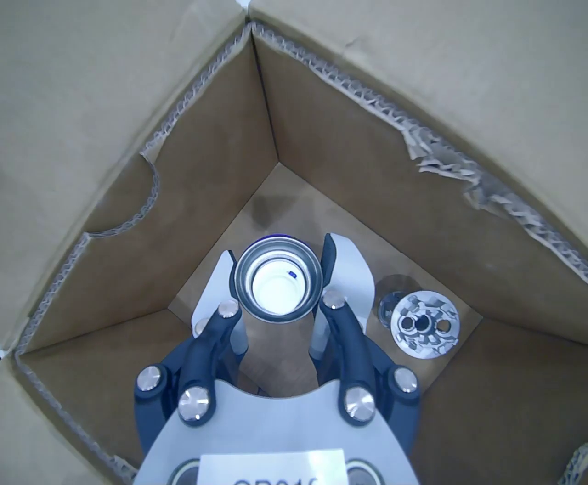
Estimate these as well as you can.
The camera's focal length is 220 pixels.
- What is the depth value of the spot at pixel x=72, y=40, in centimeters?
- 8.1 cm.
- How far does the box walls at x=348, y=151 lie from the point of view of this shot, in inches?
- 5.7 in.
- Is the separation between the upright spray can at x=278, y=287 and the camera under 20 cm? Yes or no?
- Yes.
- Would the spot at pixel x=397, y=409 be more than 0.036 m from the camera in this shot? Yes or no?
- Yes.
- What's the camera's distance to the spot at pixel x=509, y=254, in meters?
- 0.120 m.
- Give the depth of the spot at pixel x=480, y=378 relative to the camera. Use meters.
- 0.194 m.
